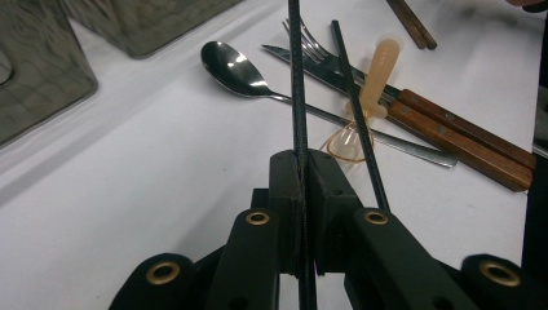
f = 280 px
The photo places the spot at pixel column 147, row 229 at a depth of 0.138 m.
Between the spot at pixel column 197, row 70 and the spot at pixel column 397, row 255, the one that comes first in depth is the spot at pixel column 397, row 255.
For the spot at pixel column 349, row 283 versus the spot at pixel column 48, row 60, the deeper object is the spot at pixel column 48, row 60.
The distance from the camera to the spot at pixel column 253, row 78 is 0.195 m.
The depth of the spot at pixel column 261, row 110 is 0.191 m.
